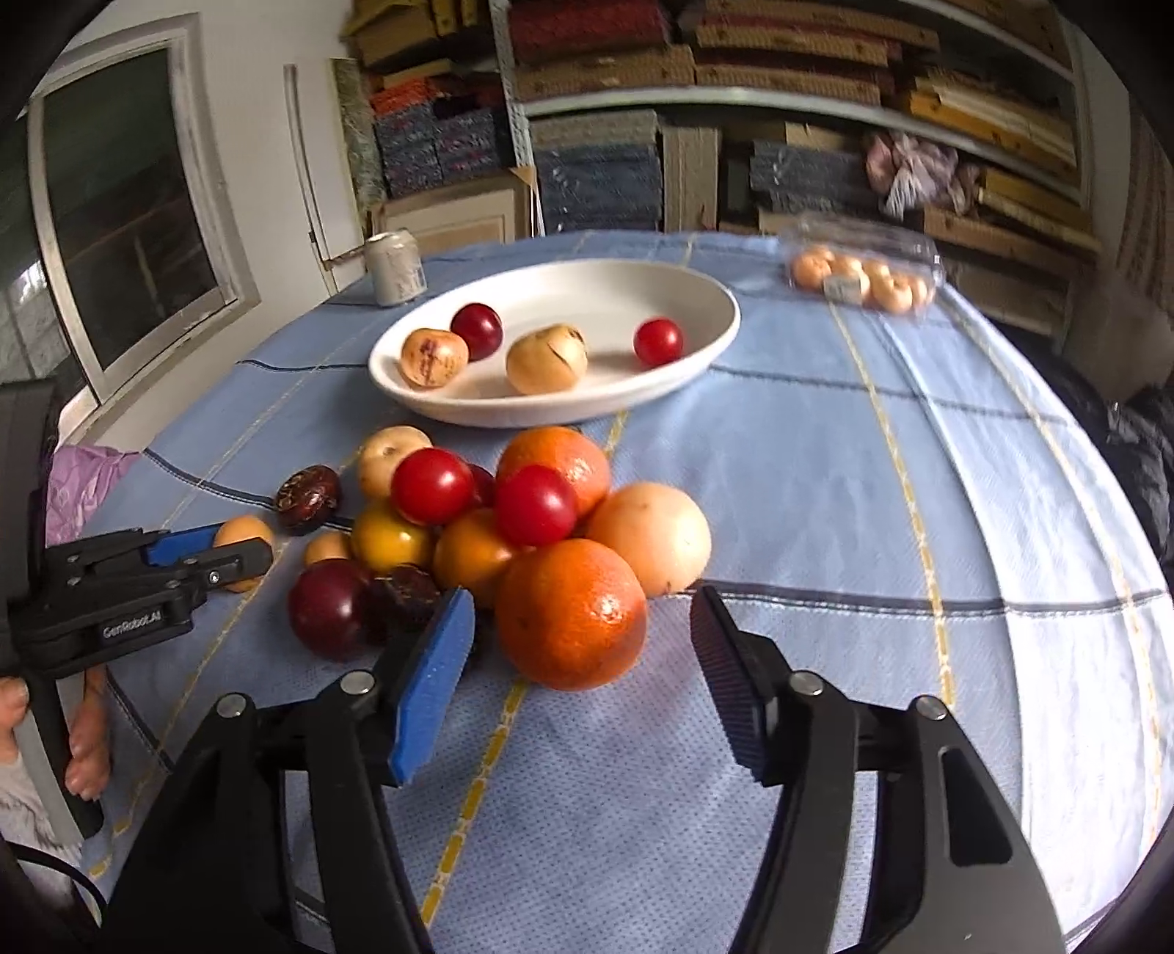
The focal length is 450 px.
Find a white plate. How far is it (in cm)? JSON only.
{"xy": [601, 296], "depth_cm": 37.4}
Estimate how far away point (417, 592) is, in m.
0.131
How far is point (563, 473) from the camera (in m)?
0.168
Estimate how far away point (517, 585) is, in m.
0.132
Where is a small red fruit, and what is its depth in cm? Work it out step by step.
Position in the image: (536, 498)
Endpoints: (495, 505), (575, 505)
Size in pixels = 575 - 495 = 80 px
Actual size ≈ 2.6 cm
Distance from the camera = focal length · actual size / size in pixels = 450 · 2.6 / 80 = 14.6 cm
